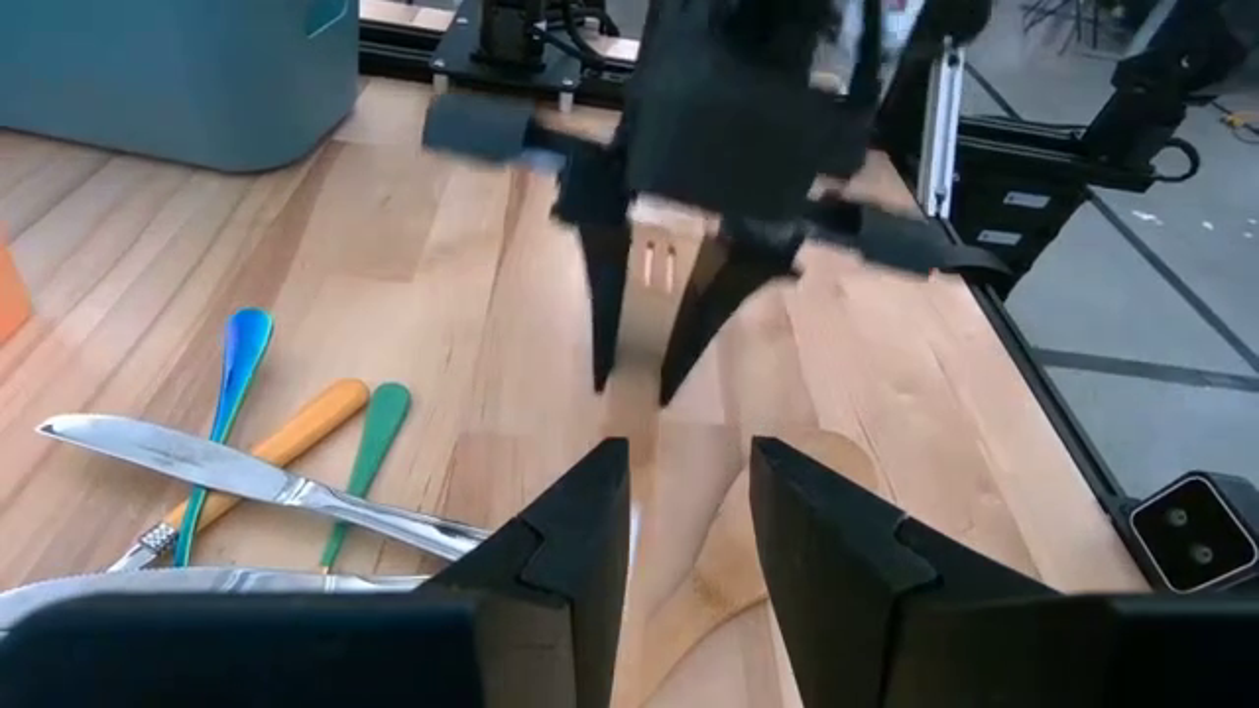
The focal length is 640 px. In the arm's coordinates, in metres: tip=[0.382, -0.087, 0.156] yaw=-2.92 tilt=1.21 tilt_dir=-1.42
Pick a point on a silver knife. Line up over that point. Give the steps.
Silver knife: pixel (181, 455)
Spot straight below the gripper: below the picture
Offset right in the picture ≈ -0.169 m
Offset up in the picture ≈ 0.095 m
Picture right, in the arm's axes = (cos(yaw), sin(yaw)) = (cos(-2.92), sin(-2.92)) = (-0.976, -0.220)
Picture up, in the arm's axes = (-sin(yaw), cos(yaw)) = (0.220, -0.976)
Move = offset right * picture right + offset up * picture up = -0.169 * (-0.976, -0.220) + 0.095 * (0.220, -0.976) = (0.186, -0.056) m
New position = tip + move = (0.382, -0.087) + (0.186, -0.056) = (0.568, -0.143) m
Distance to move = sqrt(0.186^2 + (-0.056)^2) = 0.194 m
Lined up before moving (within 0.02 m)? 0.194 >= 0.02, so no
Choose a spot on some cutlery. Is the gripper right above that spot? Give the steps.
Cutlery: pixel (335, 406)
Spot straight below the gripper: below the picture
Offset right in the picture ≈ -0.125 m
Offset up in the picture ≈ 0.137 m
Picture right, in the arm's axes = (cos(yaw), sin(yaw)) = (cos(-2.92), sin(-2.92)) = (-0.976, -0.220)
Picture up, in the arm's axes = (-sin(yaw), cos(yaw)) = (0.220, -0.976)
Move = offset right * picture right + offset up * picture up = -0.125 * (-0.976, -0.220) + 0.137 * (0.220, -0.976) = (0.152, -0.106) m
New position = tip + move = (0.382, -0.087) + (0.152, -0.106) = (0.534, -0.193) m
Distance to move = sqrt(0.152^2 + (-0.106)^2) = 0.185 m
Lined up (within 0.02 m)? 0.185 >= 0.02, so no
